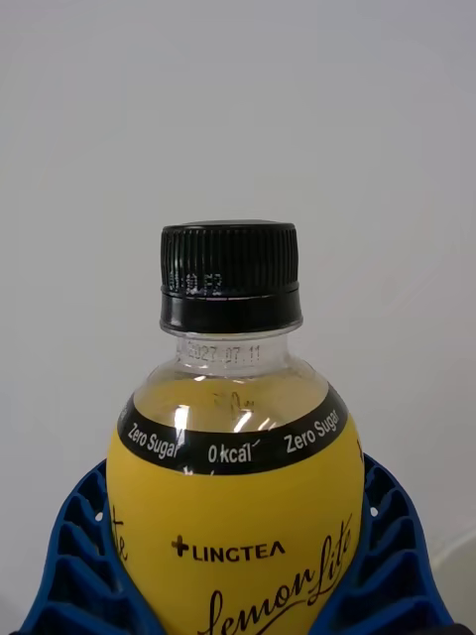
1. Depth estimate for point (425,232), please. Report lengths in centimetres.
28
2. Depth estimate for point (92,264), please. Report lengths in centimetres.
41
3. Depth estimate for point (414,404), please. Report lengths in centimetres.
31
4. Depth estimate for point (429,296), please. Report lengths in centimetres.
29
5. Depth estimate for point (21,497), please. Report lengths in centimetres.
57
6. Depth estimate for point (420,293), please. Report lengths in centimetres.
29
